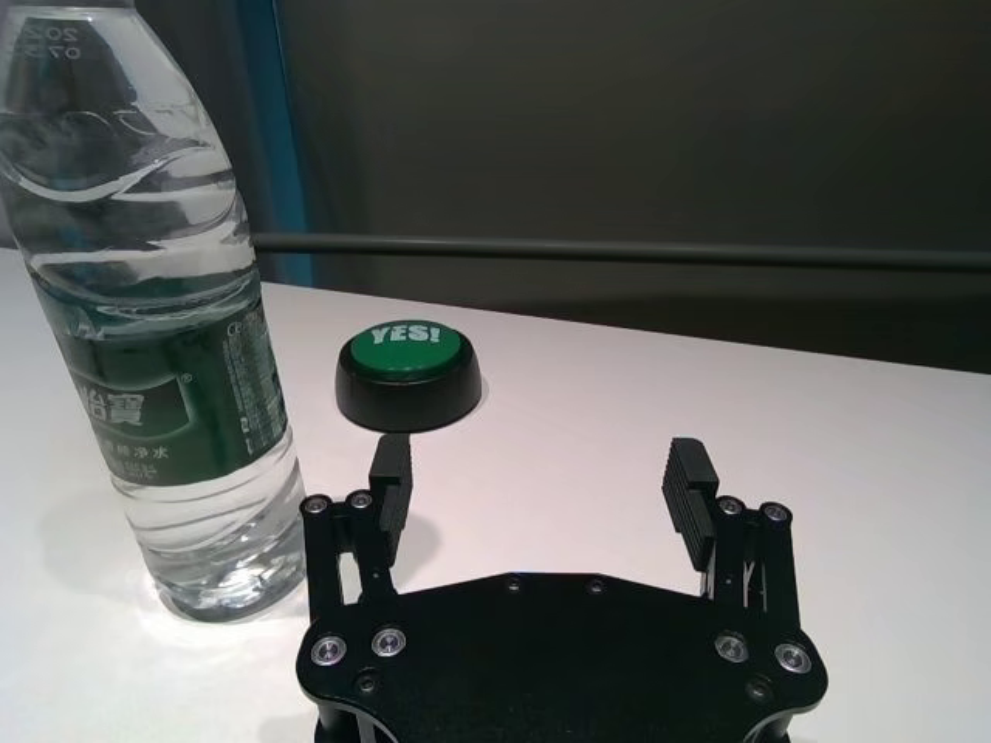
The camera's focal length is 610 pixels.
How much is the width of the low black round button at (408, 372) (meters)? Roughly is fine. I'd put it at 0.08 m.
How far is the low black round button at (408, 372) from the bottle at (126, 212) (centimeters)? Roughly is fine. That's roughly 19 cm.
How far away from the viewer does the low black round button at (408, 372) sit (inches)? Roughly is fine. Roughly 13 in from the viewpoint.
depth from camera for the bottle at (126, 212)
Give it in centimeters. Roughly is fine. I'd say 16 cm.
